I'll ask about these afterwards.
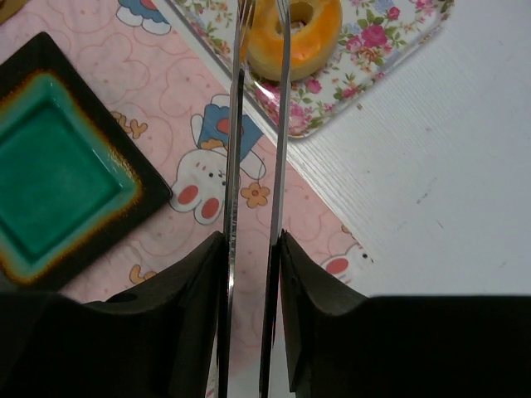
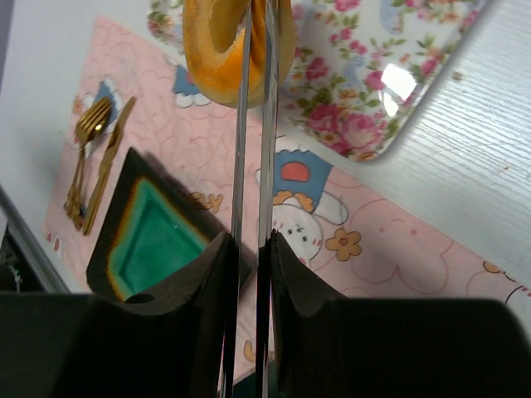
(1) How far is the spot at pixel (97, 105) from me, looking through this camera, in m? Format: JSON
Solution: {"answer_m": 0.426}
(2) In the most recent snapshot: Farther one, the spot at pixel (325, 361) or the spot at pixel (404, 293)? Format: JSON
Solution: {"answer": "spot at pixel (404, 293)"}
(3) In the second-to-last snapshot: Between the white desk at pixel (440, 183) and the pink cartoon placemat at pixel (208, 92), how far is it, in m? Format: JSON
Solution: {"answer_m": 0.252}
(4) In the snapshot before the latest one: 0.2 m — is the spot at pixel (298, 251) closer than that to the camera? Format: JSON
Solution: {"answer": true}
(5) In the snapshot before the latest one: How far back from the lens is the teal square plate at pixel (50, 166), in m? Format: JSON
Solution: {"answer_m": 0.324}
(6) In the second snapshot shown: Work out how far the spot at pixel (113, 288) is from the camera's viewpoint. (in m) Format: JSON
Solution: {"answer_m": 0.416}
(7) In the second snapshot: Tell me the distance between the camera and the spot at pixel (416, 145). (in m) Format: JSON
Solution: {"answer_m": 0.225}
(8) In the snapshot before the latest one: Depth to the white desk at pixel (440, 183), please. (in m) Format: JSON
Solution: {"answer_m": 0.327}
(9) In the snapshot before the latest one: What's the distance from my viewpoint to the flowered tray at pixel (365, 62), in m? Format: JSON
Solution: {"answer_m": 0.325}
